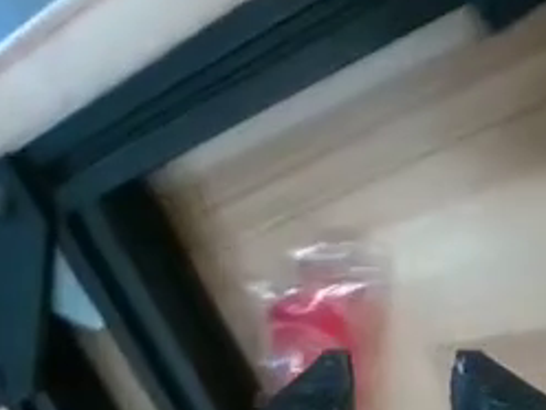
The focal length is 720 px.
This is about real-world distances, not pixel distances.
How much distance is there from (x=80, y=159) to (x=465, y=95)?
91mm

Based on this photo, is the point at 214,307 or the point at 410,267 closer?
the point at 410,267

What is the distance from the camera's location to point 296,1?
135mm

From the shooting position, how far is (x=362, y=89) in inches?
6.17

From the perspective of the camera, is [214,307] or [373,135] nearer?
[373,135]

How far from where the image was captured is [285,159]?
17.1 centimetres

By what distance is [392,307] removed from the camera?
0.560 ft

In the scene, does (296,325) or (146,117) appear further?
(296,325)

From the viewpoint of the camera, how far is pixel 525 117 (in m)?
0.143

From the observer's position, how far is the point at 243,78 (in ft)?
0.492

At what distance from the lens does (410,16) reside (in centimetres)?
12.8

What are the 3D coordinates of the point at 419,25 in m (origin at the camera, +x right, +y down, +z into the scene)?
(0.026, -0.032, 0.128)

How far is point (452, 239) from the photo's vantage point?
158 mm

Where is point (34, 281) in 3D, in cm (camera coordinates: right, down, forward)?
(-6.1, 2.0, 18.9)

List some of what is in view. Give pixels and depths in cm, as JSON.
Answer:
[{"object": "small red sweet", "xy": [315, 320], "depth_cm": 18.1}]

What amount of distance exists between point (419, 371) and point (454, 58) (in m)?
0.077

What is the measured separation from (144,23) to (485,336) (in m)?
0.109

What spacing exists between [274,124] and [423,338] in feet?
0.205
